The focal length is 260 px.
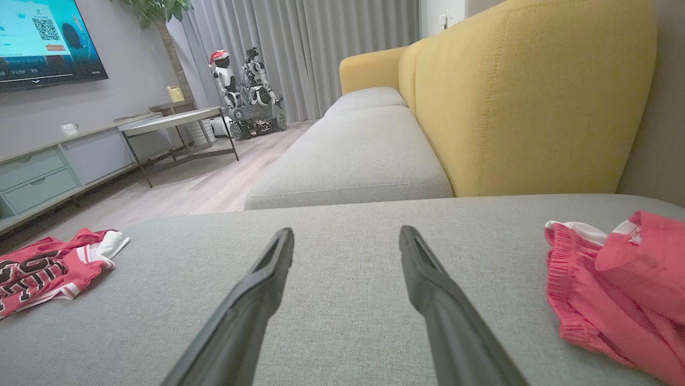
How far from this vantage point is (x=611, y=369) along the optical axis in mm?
185

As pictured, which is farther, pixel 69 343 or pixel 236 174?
pixel 236 174

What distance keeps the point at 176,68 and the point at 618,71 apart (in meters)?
3.89

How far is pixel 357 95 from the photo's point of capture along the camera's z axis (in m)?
2.29

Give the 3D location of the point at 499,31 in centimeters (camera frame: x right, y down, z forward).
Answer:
(27.7, -32.4, 45.3)

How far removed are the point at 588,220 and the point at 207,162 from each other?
2817mm

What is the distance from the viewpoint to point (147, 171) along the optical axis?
2583mm

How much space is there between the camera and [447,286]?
7.9cm

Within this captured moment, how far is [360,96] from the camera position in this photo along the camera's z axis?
7.180 ft

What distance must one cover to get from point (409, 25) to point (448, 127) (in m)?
3.28

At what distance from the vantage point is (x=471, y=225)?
0.36 m

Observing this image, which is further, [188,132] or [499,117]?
[188,132]

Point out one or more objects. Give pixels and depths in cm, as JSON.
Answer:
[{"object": "red garment", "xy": [621, 291], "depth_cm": 19.5}, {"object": "jersey", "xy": [47, 271], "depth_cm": 39.3}, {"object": "low table", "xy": [172, 120], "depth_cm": 197.0}, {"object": "cabinet", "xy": [50, 179], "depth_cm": 168.5}]

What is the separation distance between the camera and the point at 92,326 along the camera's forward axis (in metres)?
0.31

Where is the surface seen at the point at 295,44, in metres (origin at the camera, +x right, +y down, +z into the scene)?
(-0.622, -2.225, 3.414)

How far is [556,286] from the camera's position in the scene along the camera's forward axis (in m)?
0.22

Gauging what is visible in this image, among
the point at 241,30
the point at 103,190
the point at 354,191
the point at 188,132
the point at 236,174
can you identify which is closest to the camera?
the point at 354,191

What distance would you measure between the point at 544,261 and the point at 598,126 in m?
0.37
